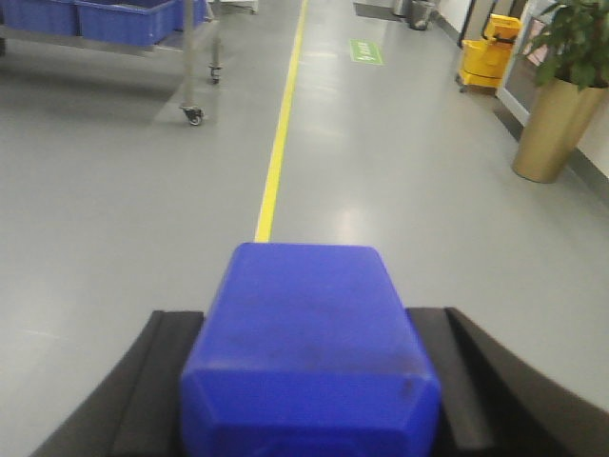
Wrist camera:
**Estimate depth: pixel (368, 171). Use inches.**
Approximately 94.2 inches.

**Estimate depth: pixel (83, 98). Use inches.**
Approximately 103.1 inches.

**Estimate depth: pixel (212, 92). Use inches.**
Approximately 119.0 inches.

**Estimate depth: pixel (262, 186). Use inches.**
Approximately 86.0 inches.

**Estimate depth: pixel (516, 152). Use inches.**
Approximately 110.9 inches.

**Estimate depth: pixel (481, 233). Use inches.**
Approximately 80.7 inches.

